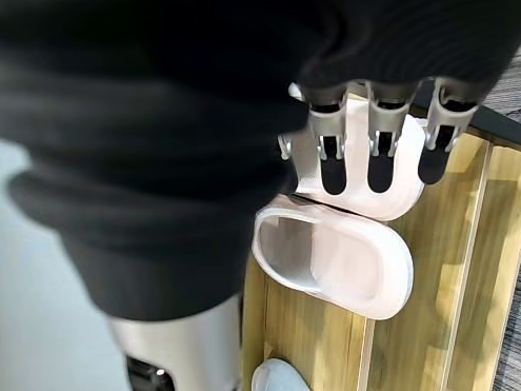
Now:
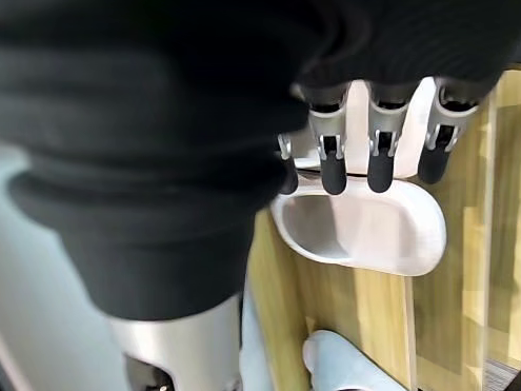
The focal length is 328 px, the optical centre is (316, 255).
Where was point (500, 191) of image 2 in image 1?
[481, 257]
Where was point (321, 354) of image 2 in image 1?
[269, 384]
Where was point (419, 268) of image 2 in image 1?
[382, 311]
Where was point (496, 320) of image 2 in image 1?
[458, 385]
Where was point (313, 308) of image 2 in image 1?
[273, 334]
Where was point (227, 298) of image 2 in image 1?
on the gripper
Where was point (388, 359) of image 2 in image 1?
out of view
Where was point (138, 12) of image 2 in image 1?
on the gripper
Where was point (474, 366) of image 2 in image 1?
out of view
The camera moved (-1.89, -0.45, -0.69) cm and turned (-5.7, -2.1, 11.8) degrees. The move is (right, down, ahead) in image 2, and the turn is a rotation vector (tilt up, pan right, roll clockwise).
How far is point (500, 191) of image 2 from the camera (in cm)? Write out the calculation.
Match in image 1: (481, 257)
Lens distortion: small
Corrected for the turn = (481, 257) rotated by (5.7, 2.1, -11.8) degrees = (491, 188)
Disparity in x = 491 - 500 = -9 px, too small to triangulate
Estimated depth: about 56.0 cm
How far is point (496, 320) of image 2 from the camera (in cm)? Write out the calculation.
Match in image 1: (458, 385)
Lens distortion: small
Corrected for the turn = (458, 385) rotated by (5.7, 2.1, -11.8) degrees = (488, 319)
Disparity in x = 488 - 496 = -8 px, too small to triangulate
Estimated depth: about 63.8 cm
